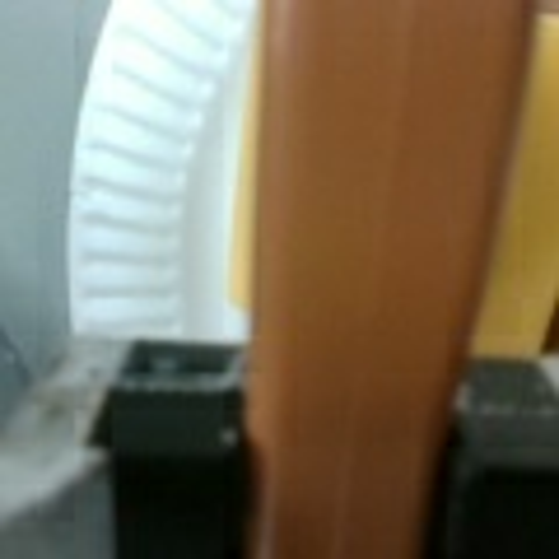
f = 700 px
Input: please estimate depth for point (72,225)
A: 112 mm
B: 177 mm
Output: B
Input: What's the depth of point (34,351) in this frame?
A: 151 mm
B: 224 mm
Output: B
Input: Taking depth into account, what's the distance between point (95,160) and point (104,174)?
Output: 4 mm
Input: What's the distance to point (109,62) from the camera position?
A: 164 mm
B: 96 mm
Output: A
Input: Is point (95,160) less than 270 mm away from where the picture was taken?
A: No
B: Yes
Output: B
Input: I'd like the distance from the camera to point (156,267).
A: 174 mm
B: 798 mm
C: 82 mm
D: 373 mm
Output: A
